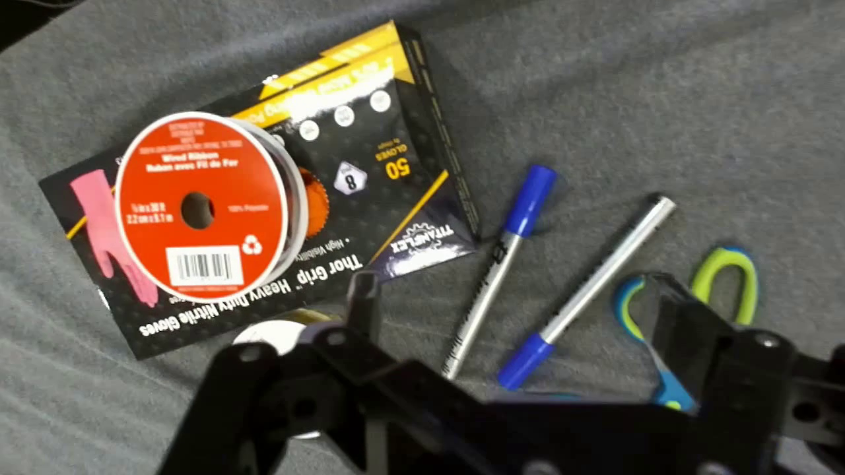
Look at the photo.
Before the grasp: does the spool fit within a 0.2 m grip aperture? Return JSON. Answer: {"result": true}
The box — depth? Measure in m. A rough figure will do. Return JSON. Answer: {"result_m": 0.27}
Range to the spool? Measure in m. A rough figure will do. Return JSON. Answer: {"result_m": 0.25}
